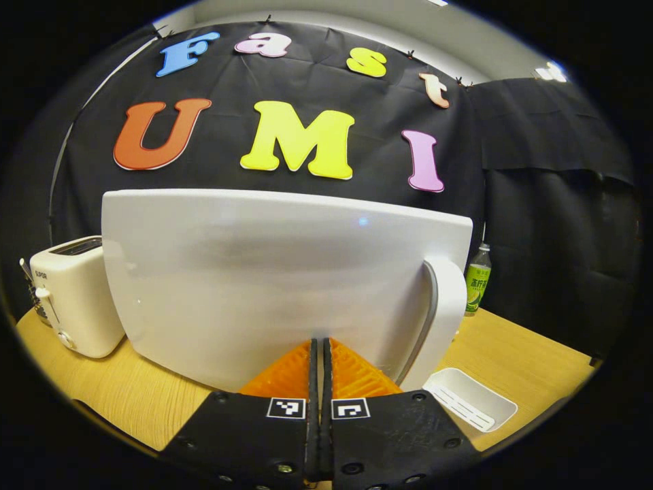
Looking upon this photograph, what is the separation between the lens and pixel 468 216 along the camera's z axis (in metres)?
0.785

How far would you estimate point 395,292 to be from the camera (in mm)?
132

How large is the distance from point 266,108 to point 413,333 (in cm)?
73.8

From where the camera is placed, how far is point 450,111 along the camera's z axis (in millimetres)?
746

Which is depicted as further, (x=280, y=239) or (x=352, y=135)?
(x=352, y=135)

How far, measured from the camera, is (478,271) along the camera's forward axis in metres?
0.412

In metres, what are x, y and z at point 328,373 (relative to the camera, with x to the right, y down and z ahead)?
(0.001, 0.072, 0.090)

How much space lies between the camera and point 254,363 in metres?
0.136

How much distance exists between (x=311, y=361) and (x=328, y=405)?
0.042 meters

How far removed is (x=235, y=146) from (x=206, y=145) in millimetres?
87

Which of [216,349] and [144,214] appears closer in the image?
[144,214]

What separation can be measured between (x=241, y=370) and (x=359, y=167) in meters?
0.670

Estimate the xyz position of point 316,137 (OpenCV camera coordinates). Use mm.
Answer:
(-31, -386, 610)

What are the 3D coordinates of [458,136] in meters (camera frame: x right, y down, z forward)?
(0.615, -0.579, 0.762)

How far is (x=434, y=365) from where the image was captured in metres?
0.118

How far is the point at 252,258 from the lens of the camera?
120 mm

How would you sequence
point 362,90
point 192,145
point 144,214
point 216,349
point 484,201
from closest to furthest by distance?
point 144,214 → point 216,349 → point 192,145 → point 362,90 → point 484,201

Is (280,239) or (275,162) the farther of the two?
(275,162)

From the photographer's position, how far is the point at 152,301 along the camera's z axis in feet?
0.397

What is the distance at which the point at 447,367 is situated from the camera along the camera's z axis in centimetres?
24.9

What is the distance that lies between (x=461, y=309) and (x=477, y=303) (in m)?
0.434

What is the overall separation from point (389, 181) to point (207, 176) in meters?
0.561

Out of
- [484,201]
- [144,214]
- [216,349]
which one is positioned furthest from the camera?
[484,201]
